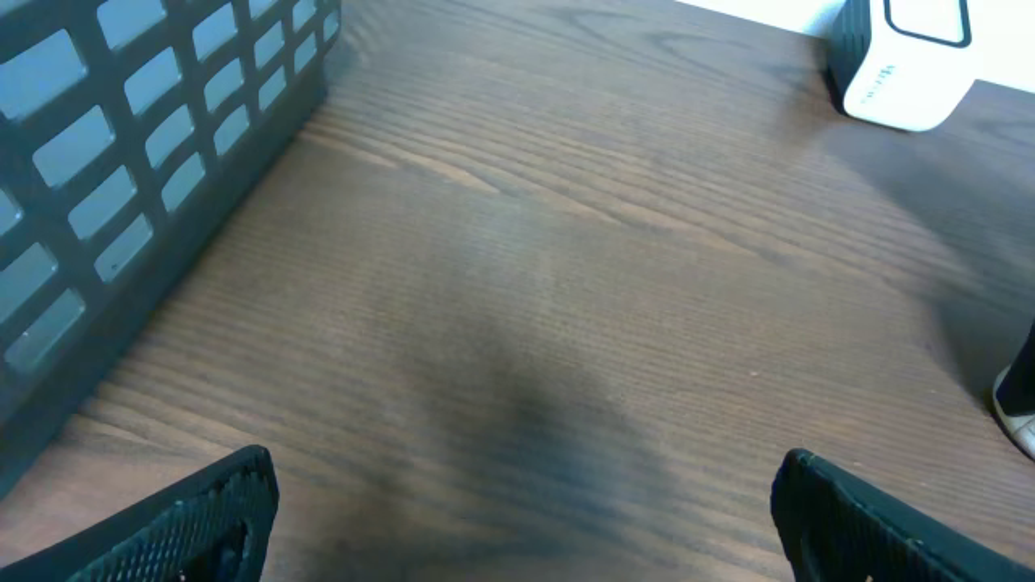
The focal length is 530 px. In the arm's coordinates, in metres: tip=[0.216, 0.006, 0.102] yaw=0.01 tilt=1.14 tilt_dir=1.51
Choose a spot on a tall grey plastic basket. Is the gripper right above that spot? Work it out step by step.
Tall grey plastic basket: pixel (164, 91)
Spot straight below the gripper: below the image
Gap right in the image ≈ -0.117 m
Gap up in the image ≈ 0.125 m
Image right, in the arm's axes = (cos(yaw), sin(yaw)) = (cos(0.01), sin(0.01)) = (1.000, 0.010)
Image up, in the arm's axes = (-sin(yaw), cos(yaw)) = (-0.010, 1.000)
Move = gap right × image right + gap up × image up = -0.117 × (1.000, 0.010) + 0.125 × (-0.010, 1.000) = (-0.118, 0.124) m
Target = tip + move = (0.216, 0.006) + (-0.118, 0.124) = (0.098, 0.130) m
Length of the move = √((-0.118)² + 0.124²) = 0.171 m
Lined up (within 0.02 m)? 0.171 ≥ 0.02, so no
